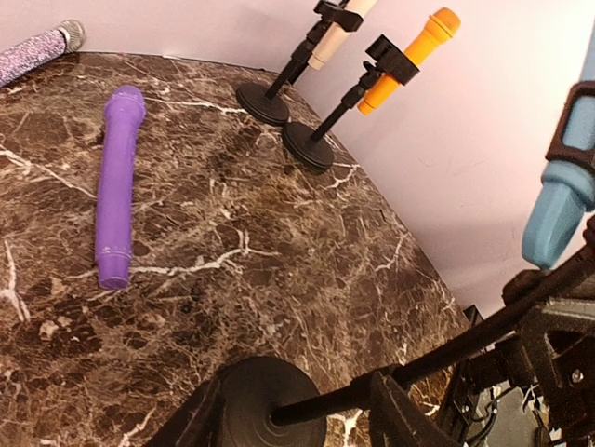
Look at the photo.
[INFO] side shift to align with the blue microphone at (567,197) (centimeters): right by 11.5
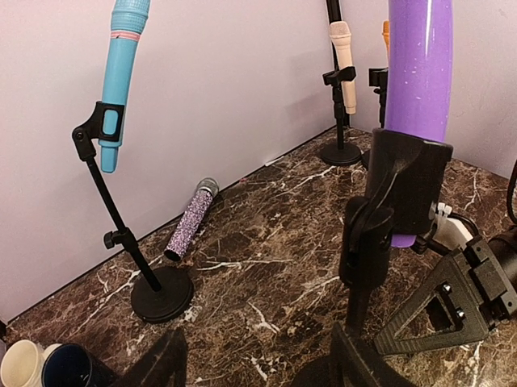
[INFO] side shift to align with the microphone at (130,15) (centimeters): left by 14.0
